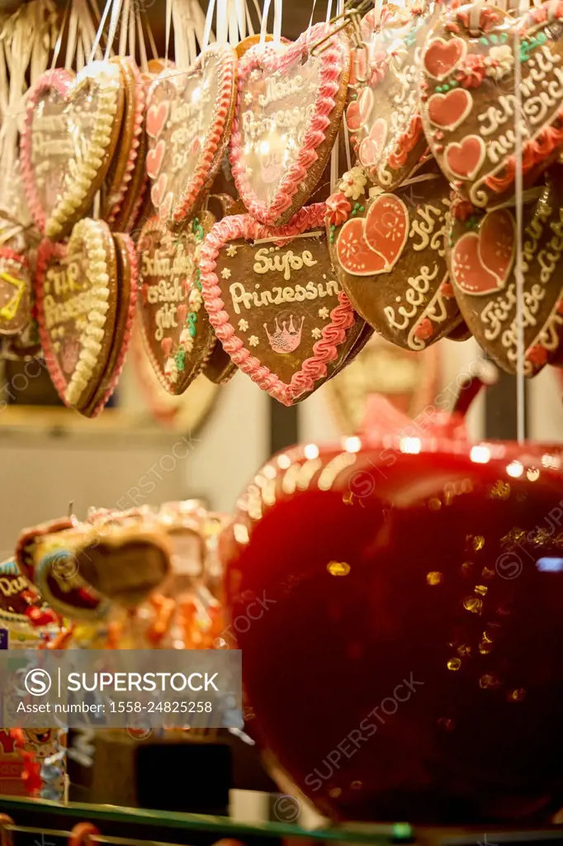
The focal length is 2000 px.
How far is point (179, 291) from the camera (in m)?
1.832
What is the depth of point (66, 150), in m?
1.912
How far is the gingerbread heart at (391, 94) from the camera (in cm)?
158.9
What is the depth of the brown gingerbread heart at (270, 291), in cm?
172.7
